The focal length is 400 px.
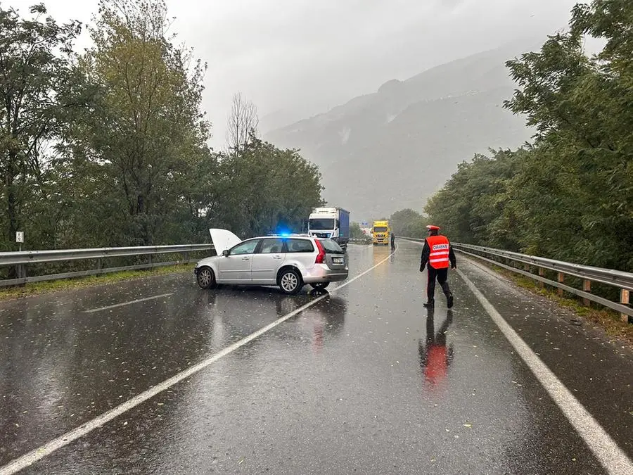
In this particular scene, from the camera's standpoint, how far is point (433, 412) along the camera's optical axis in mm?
3801

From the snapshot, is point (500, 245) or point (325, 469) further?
point (500, 245)

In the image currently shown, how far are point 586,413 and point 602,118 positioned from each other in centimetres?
781

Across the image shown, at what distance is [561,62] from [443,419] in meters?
13.1

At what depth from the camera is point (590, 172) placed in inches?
362

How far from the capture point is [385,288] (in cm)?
1268

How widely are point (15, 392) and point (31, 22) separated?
14.8 meters

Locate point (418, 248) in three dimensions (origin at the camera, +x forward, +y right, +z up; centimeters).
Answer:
(4722, 1202, -124)

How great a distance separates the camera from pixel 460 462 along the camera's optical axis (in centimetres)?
295

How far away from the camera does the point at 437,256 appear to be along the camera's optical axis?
9.28 metres

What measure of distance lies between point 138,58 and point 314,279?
51.0 ft

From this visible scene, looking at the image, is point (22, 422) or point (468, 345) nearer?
point (22, 422)

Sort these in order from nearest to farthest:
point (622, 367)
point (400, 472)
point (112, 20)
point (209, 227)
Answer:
point (400, 472), point (622, 367), point (112, 20), point (209, 227)

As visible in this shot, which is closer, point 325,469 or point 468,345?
point 325,469

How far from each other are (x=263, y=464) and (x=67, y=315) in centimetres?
697

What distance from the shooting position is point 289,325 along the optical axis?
7387mm

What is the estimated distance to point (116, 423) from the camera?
11.6 ft

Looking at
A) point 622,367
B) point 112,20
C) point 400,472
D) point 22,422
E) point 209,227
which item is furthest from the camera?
point 209,227

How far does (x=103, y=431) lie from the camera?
3393mm

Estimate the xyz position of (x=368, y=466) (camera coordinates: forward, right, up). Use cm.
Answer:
(288, 38, -164)

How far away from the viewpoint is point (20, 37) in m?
13.8

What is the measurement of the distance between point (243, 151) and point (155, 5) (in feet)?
37.5

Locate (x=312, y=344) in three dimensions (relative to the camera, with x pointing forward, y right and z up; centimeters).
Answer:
(613, -6, -163)
